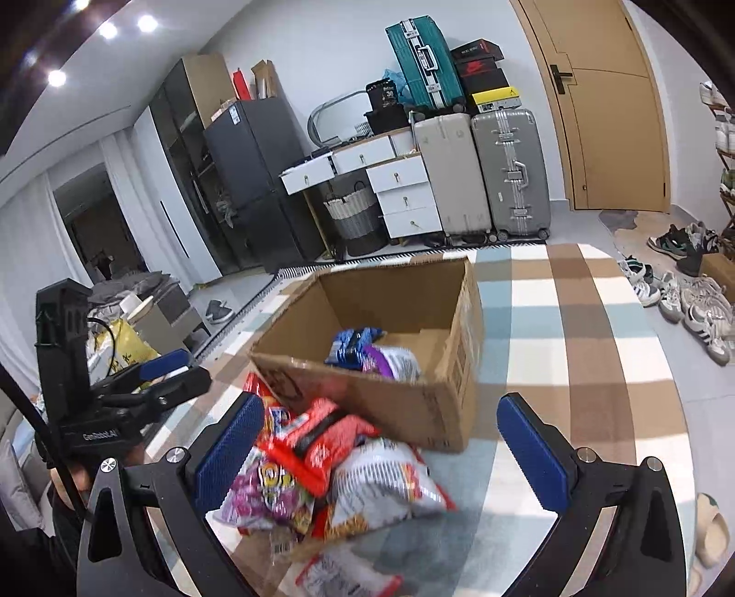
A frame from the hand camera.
> What's the depth of the surface at x=446, y=399 in this frame?
(a) 9 cm
(b) 5 cm
(c) 16 cm
(c)
> Which is the more distant of the surface at x=289, y=192 and the surface at x=493, y=196?
(a) the surface at x=493, y=196
(b) the surface at x=289, y=192
(b)
> From the camera, how far is the surface at x=295, y=362?
(a) 21 cm
(b) 32 cm
(a)
> From where this photo was taken, how far away is the surface at x=403, y=498?
(a) 7 cm
(b) 15 cm
(c) 70 cm
(d) 33 cm
(b)
> How far is the surface at x=530, y=210 located from the surface at x=289, y=192?
(a) 154 cm
(b) 73 cm
(a)
> distance camera the surface at x=556, y=196
(a) 222 cm
(b) 313 cm
(c) 441 cm
(d) 158 cm
(d)
> Between the surface at x=446, y=399 and the surface at x=295, y=362, what's the distance?
(a) 23 cm
(b) 11 cm
(b)
> From where this photo was taken, how far away is the surface at x=530, y=210?
(a) 58 cm
(b) 127 cm
(c) 280 cm
(b)
